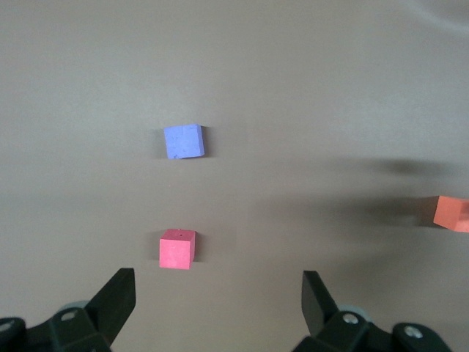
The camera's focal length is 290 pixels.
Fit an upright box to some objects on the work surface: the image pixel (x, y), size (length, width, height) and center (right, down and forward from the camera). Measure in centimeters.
1. pink cube: [176, 246]; [6.6, 6.6, 5.6]; [-11.2, 14.4, 58.0] cm

